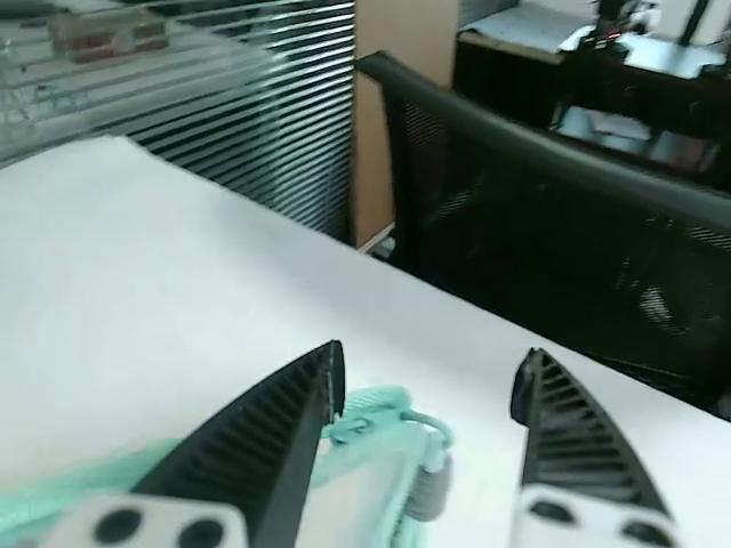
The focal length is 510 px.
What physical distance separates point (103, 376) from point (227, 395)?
9.3 cm

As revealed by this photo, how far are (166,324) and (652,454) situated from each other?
0.397 m

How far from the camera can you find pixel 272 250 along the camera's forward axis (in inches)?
20.29

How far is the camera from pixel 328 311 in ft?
1.521

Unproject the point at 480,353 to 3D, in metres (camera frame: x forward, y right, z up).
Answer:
(0.448, 0.091, -0.069)

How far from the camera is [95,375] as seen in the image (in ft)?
1.261

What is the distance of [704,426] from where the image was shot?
0.416 metres

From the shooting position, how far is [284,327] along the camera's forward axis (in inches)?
17.45

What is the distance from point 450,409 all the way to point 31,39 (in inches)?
24.33

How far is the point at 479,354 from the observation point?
44.6cm

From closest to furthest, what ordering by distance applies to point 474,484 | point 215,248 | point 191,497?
point 191,497 < point 474,484 < point 215,248

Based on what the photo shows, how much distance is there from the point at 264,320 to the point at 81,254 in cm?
18.7

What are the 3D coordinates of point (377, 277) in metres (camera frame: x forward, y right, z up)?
(0.503, 0.002, -0.004)

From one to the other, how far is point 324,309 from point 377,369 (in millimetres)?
78

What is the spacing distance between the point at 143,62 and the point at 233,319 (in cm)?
48.1

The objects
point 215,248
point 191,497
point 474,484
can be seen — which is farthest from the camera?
point 215,248

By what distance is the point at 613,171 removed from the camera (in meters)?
0.389

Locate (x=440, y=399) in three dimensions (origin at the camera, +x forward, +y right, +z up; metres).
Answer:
(0.409, 0.051, -0.099)

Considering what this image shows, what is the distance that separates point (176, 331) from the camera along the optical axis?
425 mm

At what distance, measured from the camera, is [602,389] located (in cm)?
43.1

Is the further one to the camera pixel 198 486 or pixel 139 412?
pixel 139 412

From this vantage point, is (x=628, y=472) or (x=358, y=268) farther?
(x=358, y=268)

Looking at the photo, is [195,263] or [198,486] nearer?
[198,486]
